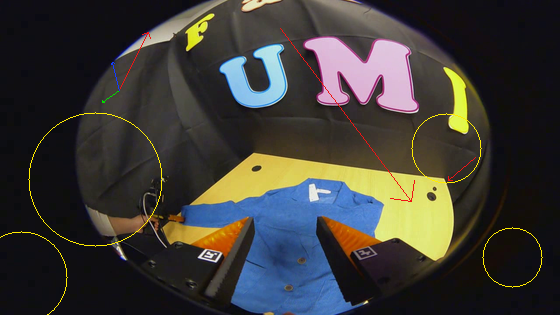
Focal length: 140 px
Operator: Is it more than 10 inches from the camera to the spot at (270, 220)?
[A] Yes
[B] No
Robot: A
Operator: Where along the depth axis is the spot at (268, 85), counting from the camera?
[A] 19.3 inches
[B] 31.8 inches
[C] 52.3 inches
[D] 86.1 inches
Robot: A
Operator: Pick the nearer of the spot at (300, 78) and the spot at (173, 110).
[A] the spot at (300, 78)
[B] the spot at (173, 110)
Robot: A
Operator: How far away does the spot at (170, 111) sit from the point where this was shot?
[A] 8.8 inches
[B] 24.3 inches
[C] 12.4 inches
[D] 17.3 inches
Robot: B
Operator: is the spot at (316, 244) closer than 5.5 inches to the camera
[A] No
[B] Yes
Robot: A
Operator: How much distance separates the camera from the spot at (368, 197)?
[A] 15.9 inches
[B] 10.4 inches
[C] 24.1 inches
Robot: A
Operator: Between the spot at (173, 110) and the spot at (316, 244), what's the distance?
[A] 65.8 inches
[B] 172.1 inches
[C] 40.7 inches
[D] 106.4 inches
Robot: C
